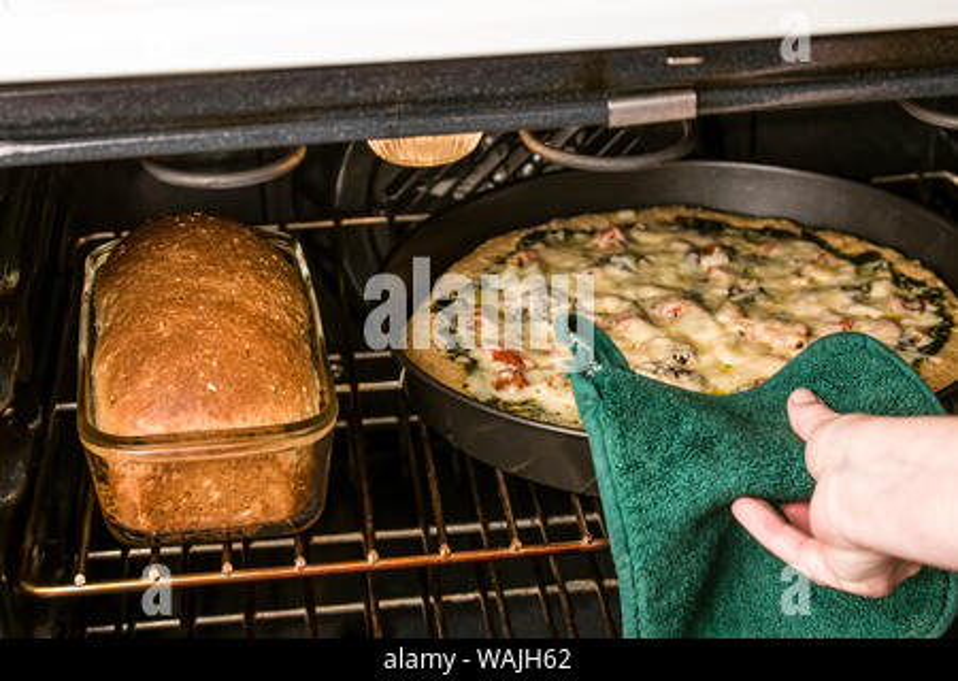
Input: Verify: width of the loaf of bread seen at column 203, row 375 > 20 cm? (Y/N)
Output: N
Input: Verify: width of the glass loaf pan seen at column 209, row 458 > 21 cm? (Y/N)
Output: N
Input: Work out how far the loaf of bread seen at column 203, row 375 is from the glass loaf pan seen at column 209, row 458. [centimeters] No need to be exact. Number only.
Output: 5
